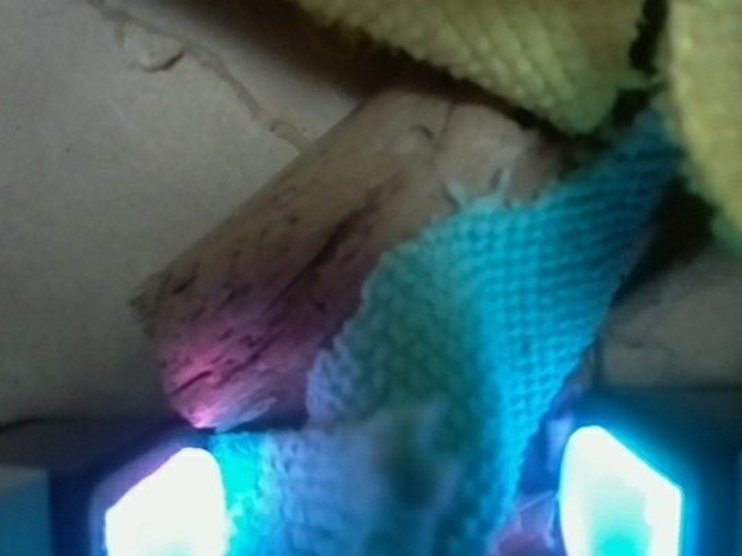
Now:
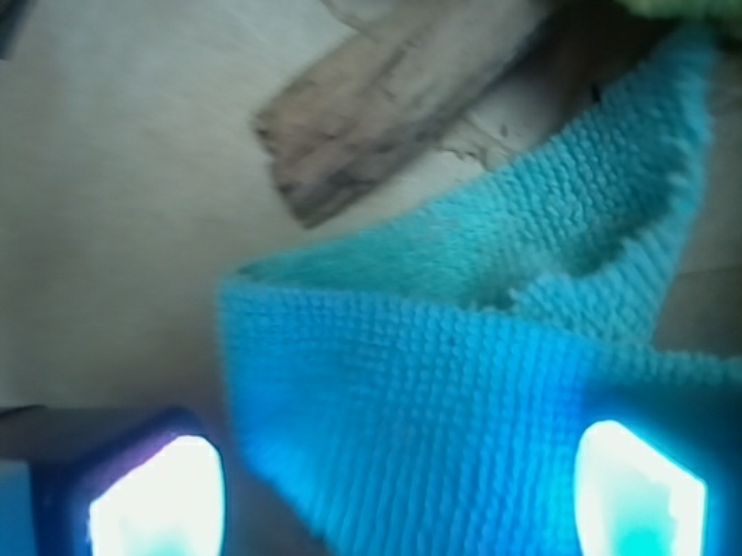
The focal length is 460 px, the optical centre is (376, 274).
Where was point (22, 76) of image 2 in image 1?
out of view
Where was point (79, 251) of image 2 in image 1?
out of view
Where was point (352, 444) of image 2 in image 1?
out of view
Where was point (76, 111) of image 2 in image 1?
out of view
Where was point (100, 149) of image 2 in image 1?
out of view
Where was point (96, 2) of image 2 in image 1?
out of view
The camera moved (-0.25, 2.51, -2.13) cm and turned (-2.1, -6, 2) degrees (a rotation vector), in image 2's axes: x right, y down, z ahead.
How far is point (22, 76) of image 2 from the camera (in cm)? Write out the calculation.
In image 1: out of view, so can't triangulate
Estimated depth ≈ 7.9 cm
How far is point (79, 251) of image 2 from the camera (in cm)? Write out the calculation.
In image 1: out of view, so can't triangulate
Estimated depth ≈ 8.4 cm
